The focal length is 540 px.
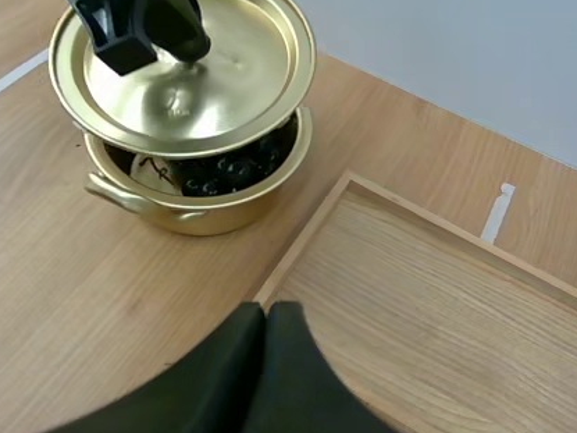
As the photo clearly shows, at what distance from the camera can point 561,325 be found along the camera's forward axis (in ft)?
1.300

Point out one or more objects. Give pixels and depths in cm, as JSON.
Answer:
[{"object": "wooden tray", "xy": [466, 320], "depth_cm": 39.4}, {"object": "grapes", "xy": [223, 174], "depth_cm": 37.8}]

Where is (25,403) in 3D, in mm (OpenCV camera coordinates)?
(-162, 115, 353)

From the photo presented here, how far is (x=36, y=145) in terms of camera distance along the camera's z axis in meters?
0.464

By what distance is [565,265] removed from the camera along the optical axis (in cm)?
43.5

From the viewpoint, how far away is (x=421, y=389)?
36.4 cm

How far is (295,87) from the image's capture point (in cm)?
34.7

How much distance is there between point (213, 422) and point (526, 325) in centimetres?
37.9

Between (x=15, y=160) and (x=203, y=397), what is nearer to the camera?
(x=203, y=397)

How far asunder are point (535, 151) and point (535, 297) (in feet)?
0.548

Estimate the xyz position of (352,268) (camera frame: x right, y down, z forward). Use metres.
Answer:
(0.049, 0.039, 0.412)

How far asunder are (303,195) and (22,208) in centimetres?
21.9

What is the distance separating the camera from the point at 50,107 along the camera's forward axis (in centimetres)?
48.8

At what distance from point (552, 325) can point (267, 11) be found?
31.4cm

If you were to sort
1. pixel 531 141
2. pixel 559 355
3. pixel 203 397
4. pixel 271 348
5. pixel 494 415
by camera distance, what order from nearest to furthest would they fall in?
pixel 203 397 → pixel 271 348 → pixel 494 415 → pixel 559 355 → pixel 531 141

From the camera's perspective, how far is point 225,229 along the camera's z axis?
0.418m

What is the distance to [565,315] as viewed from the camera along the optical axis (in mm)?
401

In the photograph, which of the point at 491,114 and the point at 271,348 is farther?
the point at 491,114
